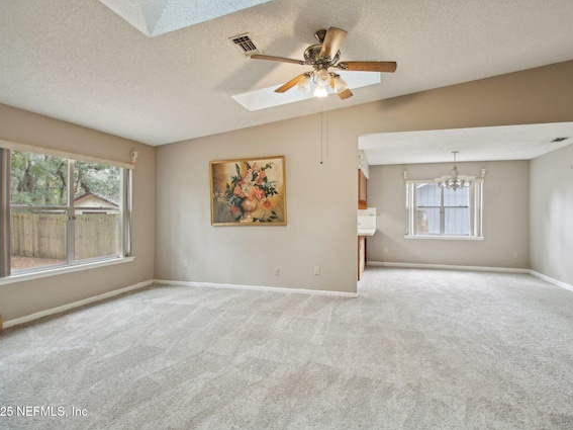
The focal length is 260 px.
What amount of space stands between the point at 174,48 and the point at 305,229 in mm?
2735

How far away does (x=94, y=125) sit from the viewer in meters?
3.76

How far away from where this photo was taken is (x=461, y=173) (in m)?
5.79

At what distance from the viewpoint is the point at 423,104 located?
11.4ft

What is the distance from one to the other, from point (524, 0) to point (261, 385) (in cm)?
362

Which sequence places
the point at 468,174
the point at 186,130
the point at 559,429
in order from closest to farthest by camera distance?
the point at 559,429 < the point at 186,130 < the point at 468,174

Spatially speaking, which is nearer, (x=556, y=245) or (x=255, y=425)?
(x=255, y=425)

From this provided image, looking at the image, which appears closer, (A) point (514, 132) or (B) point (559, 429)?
(B) point (559, 429)

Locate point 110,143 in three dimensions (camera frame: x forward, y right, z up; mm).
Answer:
(4150, -2686, 1101)

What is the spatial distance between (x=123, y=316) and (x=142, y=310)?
234mm

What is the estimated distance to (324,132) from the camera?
394cm

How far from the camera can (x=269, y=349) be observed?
240 centimetres

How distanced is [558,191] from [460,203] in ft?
5.84

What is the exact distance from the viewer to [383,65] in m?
2.02

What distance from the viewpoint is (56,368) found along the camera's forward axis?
2.18m

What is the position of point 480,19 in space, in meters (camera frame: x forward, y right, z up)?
(2.17, 1.69, 1.69)

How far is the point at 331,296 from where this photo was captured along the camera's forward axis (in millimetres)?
3871

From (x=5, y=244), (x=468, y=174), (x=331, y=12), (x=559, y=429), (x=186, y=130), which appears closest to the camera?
(x=559, y=429)

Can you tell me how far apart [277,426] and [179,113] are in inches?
142

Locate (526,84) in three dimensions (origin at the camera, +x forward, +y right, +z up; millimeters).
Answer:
(3068, 2966, 1609)

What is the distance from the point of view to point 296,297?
384cm

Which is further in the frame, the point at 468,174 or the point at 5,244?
the point at 468,174

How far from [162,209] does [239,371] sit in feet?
11.8
